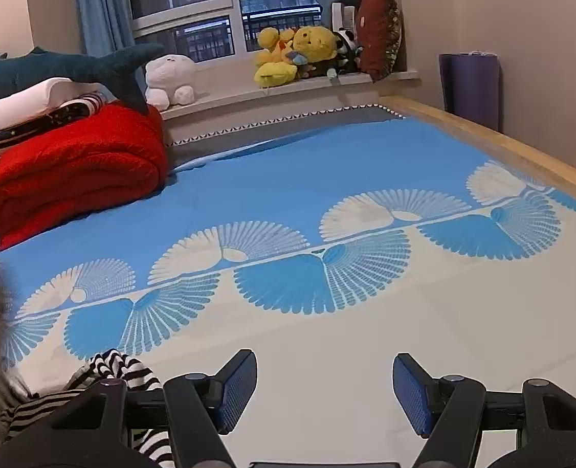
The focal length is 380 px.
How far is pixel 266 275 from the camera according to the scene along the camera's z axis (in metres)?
0.55

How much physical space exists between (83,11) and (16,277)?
5.013ft

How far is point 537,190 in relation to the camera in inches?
24.32

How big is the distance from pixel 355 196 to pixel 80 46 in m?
1.73

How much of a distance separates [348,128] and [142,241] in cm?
72.5

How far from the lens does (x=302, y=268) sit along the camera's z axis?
547 mm

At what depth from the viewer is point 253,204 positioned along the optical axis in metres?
0.78

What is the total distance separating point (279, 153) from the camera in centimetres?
106.2

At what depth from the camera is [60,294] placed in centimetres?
61.9

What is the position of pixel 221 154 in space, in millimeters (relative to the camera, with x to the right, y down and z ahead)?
(-199, -236, 1110)

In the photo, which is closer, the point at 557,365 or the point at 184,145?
the point at 557,365

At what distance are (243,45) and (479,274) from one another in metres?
2.02

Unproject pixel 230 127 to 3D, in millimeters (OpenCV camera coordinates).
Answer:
(-217, -401, 1390)

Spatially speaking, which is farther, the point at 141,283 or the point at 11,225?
the point at 11,225

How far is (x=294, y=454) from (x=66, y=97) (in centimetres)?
107.3

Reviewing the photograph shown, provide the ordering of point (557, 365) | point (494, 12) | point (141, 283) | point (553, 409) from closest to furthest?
point (553, 409), point (557, 365), point (141, 283), point (494, 12)

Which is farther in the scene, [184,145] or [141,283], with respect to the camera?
[184,145]

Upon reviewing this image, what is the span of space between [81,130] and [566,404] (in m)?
1.06

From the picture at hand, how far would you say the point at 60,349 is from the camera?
1.575 feet

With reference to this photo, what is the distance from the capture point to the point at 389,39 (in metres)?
1.29

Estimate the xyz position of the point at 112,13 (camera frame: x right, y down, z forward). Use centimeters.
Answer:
(-92.5, -115.4, 159.4)

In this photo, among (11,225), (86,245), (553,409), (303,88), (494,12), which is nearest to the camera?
(553,409)

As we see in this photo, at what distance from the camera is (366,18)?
1.31 meters
